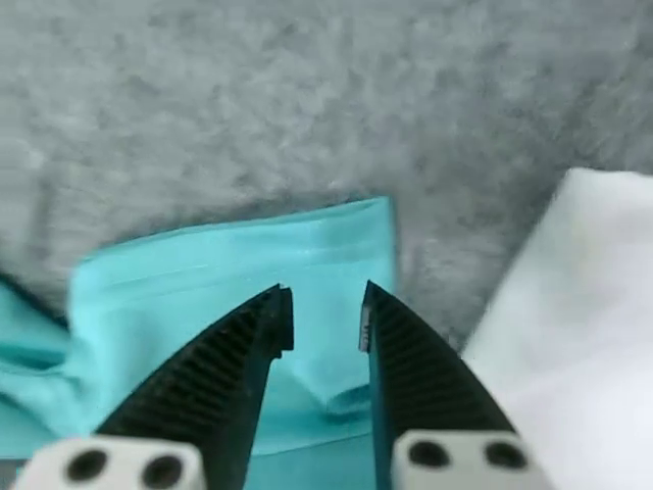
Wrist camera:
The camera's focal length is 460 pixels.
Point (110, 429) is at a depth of 0.081 m.
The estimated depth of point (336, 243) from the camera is 0.142 m.
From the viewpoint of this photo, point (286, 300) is 0.124 m away.
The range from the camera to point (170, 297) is 0.150 m.
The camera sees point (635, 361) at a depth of 0.141 m.
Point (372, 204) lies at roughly 0.138 m from the camera.
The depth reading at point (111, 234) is 0.149 m.
